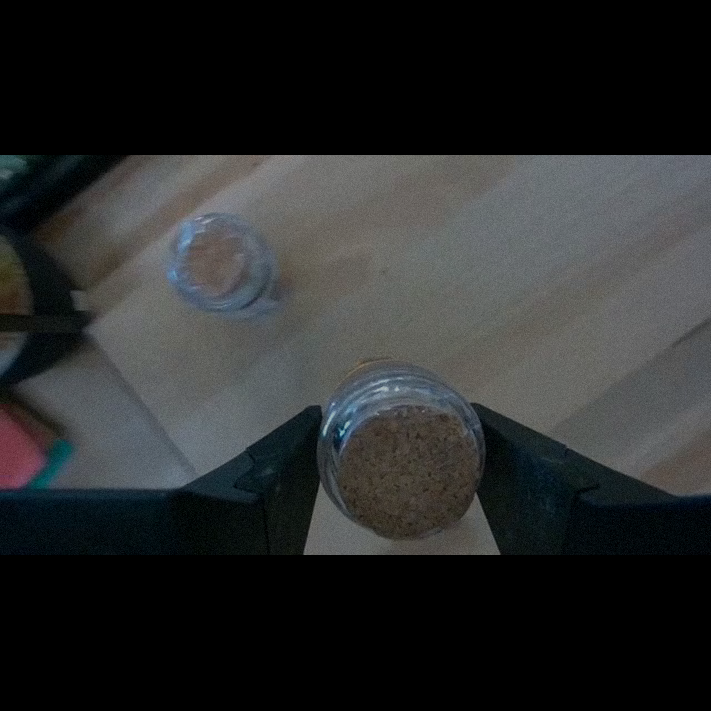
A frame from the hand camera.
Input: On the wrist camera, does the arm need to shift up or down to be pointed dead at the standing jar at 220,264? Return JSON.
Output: {"result": "up"}
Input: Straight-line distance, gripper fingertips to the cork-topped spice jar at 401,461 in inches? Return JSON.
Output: {"result_in": 1.3}
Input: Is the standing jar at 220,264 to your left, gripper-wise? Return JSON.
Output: {"result": true}
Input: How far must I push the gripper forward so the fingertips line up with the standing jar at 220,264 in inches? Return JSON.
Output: {"result_in": 1.8}
